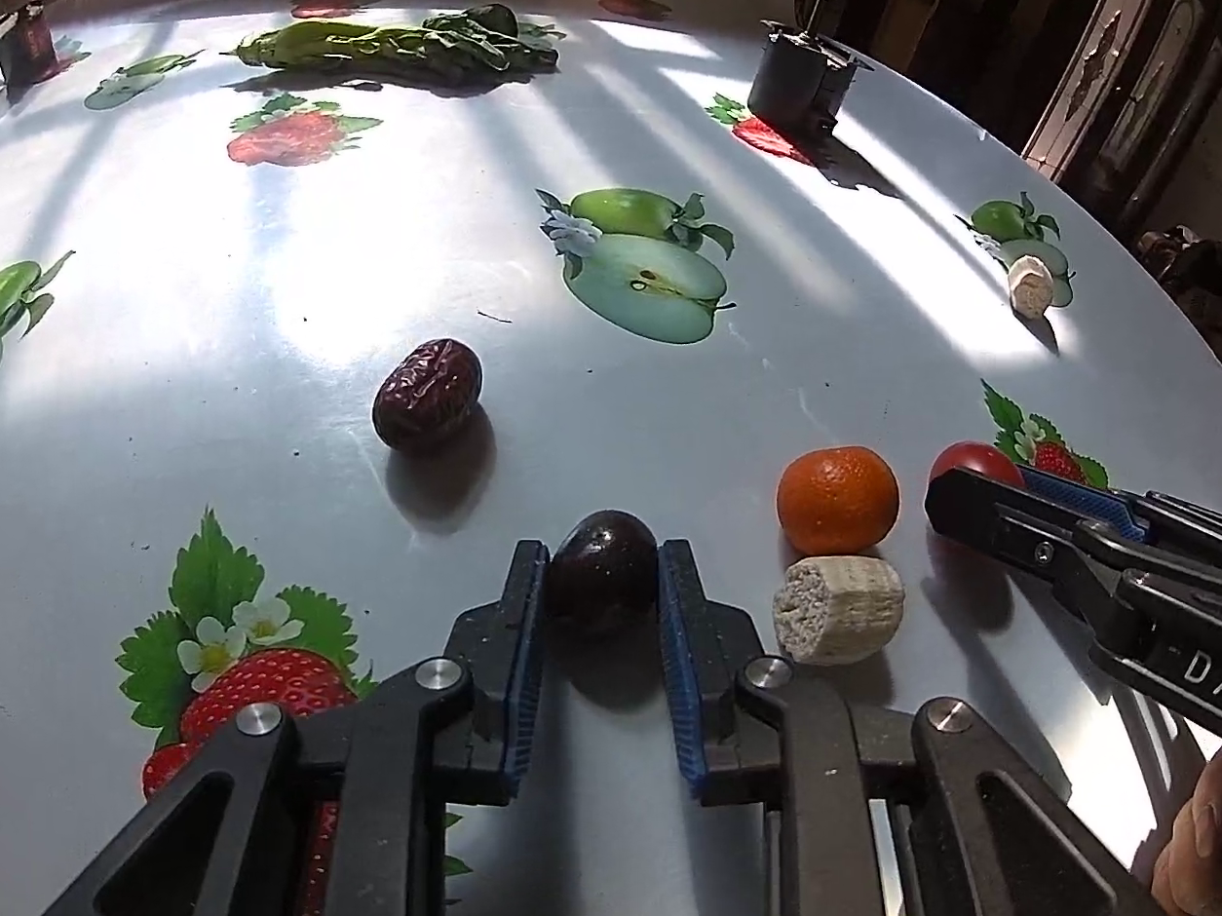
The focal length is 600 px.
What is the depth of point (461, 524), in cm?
13.2
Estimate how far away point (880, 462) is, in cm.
13.4
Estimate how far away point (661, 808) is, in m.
0.10
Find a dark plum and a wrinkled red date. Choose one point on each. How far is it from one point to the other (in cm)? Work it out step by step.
Dark plum: at (602, 569), depth ≈ 11.2 cm
Wrinkled red date: at (424, 394), depth ≈ 13.1 cm
Difference in the image plane ≈ 5.3 cm
Depth difference = 13.1 − 11.2 = 1.9 cm
Total distance = √(difference in the image plane² + depth difference²) = √(5.3² + 1.9²) = 5.6 cm
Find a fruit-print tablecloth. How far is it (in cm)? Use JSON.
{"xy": [217, 291], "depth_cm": 16.0}
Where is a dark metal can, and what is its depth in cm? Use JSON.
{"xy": [797, 82], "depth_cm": 30.6}
